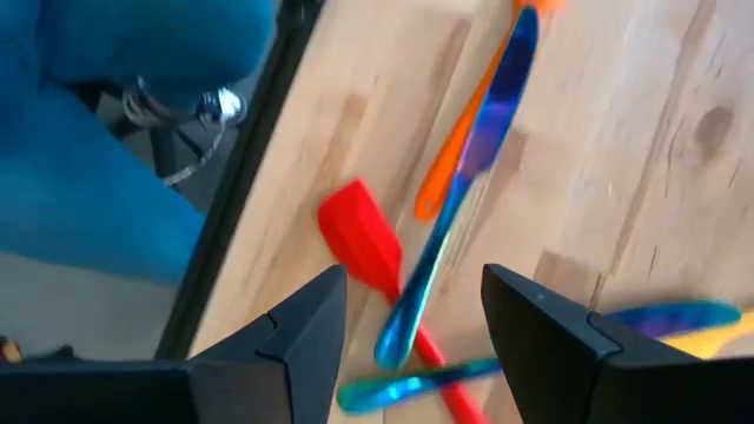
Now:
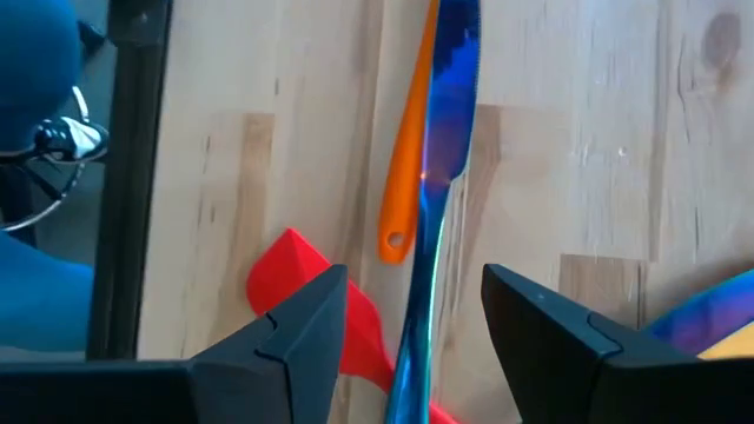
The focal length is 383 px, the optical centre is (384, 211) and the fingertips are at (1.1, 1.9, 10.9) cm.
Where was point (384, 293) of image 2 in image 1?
[409, 240]
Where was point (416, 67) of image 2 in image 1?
[477, 88]
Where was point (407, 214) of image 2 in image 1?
[439, 191]
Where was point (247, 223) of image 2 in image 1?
[330, 165]
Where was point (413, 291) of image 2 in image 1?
[430, 244]
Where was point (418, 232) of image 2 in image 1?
[443, 206]
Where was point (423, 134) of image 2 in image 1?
[467, 138]
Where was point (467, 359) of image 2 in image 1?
[454, 304]
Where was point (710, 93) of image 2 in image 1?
[693, 164]
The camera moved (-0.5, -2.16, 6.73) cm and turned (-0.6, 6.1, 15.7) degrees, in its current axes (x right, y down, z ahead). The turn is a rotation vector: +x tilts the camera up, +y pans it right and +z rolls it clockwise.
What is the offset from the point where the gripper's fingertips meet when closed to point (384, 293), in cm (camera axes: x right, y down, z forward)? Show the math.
Same point in image 1: (409, 240)
Lens distortion: small
With the camera's turn undone = (409, 240) rotated by (0.6, -6.1, -15.7) degrees = (375, 234)
Parallax in y = 234 - 293 = -59 px
Pixels from centre = 234 - 211 = 23 px
Depth = (focal length * move down - pixels from centre * move ahead) / parallax = (383 * (-2.16) - 23 * 6.73) / (-59) = (-827.28 - 154.79) / (-59) = -982.07 / (-59) = 16.6 cm
Right of the camera = (x - centre x) * depth / focal length = (384 - 384) * 16.6 / 383 = 0.0 cm
Down from the camera = (y - centre y) * depth / focal length = (293 - 211) * 16.6 / 383 = 3.6 cm
Offset = (right, down, depth) - fingertips = (0.0, 3.6, 16.6) - (1.1, 1.9, 10.9) = (-1.1, 1.7, 5.7) cm
Between the fingers? no
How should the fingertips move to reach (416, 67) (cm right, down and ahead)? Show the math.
Same point in image 1: (477, 88)
Lens distortion: small
With the camera's turn undone = (477, 88) rotated by (0.6, -6.1, -15.7) degrees = (399, 71)
Parallax in x = 399 - 416 = -17 px
Pixels from centre = 399 - 384 = 15 px
Depth = (focal length * move right - pixels from centre * move ahead) / parallax = (383 * (-0.5) - 15 * 6.73) / (-17) = (-191.5 - 100.95) / (-17) = -292.45 / (-17) = 17.2 cm
Right of the camera = (x - centre x) * depth / focal length = (416 - 384) * 17.2 / 383 = 1.4 cm
Down from the camera = (y - centre y) * depth / focal length = (67 - 211) * 17.2 / 383 = -6.5 cm
Offset = (right, down, depth) - fingertips = (1.4, -6.5, 17.2) - (1.1, 1.9, 10.9) = (0.3, -8.4, 6.3) cm
Between the fingers? no
